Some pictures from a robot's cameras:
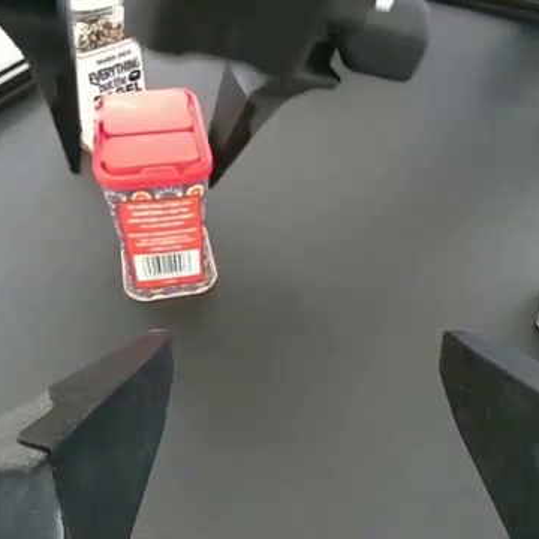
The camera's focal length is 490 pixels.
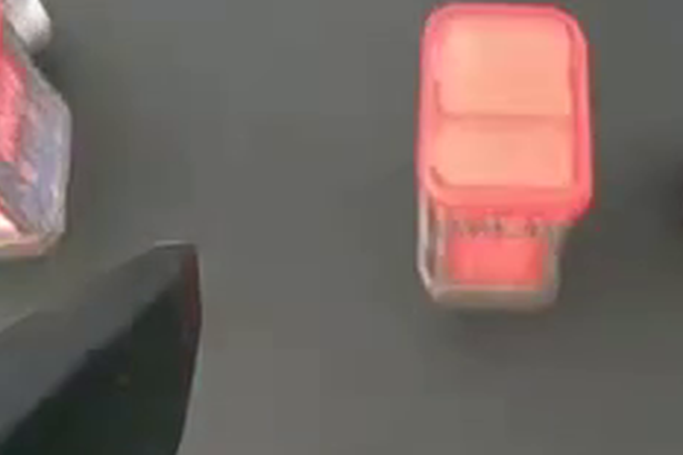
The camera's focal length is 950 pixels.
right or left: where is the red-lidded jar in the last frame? Right
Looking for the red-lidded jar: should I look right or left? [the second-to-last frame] Left
